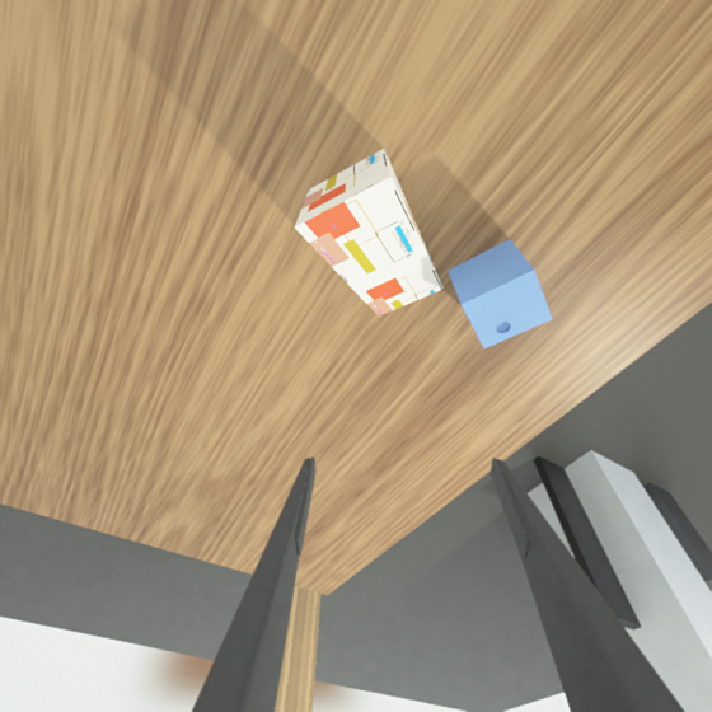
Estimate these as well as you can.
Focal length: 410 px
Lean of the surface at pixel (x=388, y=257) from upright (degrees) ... 56
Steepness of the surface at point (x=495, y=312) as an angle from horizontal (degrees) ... 0
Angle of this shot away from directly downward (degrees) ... 37
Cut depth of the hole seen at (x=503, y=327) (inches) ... 0.2
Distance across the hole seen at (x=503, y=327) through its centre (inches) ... 0.5
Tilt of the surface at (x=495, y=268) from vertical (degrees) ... 0
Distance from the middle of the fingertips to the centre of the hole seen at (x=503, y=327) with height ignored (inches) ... 5.7
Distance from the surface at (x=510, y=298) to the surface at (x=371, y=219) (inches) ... 5.6
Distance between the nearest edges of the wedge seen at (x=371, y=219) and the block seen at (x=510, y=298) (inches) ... 0.4
